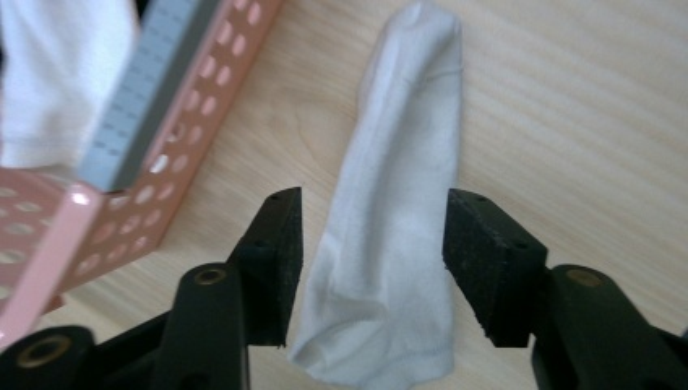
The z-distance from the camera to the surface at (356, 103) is 17.4 cm.
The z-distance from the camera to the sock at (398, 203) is 17.4 cm.
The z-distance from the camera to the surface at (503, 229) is 7.6 cm.
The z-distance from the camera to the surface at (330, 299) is 17.7 cm.
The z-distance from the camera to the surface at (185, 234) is 19.1 cm.
